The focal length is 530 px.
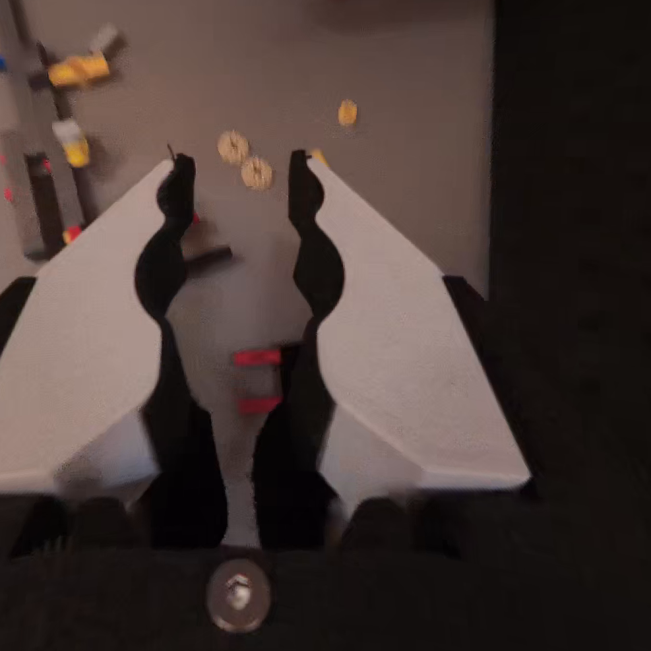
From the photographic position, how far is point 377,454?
72 millimetres

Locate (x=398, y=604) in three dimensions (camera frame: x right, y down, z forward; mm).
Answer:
(6, 25, 56)

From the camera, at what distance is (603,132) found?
0.745ft

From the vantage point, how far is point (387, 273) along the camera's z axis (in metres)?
0.098

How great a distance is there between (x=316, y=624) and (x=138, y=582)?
0.017 m

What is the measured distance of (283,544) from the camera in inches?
7.30

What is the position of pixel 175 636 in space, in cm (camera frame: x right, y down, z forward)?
(-1.4, 2.7, 5.2)

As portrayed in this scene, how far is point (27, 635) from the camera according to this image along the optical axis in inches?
1.95

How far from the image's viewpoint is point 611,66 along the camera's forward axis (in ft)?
0.779

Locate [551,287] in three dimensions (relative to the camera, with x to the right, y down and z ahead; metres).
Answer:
(0.079, -0.016, 0.207)

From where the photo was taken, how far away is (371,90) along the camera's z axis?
0.758 feet

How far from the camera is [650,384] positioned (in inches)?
8.07

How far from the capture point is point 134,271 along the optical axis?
9.1 cm
